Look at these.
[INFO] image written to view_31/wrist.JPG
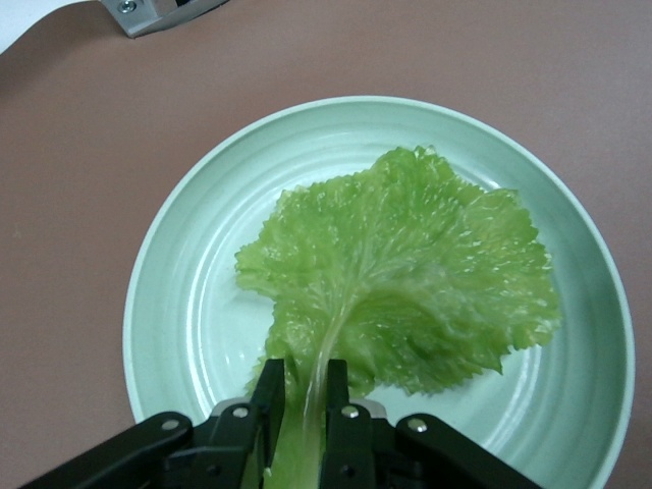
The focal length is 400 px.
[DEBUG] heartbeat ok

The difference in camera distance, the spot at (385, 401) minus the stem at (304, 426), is 0.9 inches.
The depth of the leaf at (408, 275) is 6.2 inches.
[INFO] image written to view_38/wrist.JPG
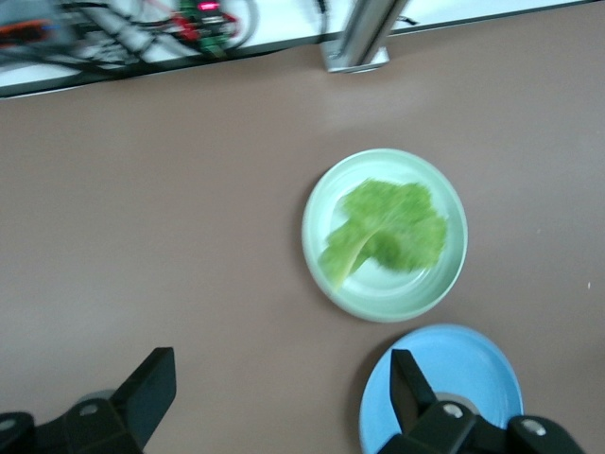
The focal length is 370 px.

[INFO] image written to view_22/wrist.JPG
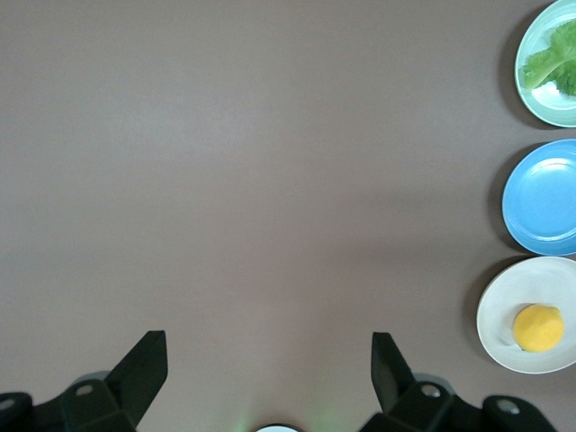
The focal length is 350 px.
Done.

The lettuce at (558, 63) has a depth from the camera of 21.5 inches.
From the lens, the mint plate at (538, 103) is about 22.3 inches away.
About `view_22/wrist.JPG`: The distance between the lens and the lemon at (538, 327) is 23.2 inches.
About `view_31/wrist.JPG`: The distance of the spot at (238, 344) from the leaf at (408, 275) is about 3.1 inches.
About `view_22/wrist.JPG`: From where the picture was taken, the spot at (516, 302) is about 24.7 inches away.
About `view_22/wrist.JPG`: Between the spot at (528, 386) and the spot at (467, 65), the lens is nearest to the spot at (467, 65).
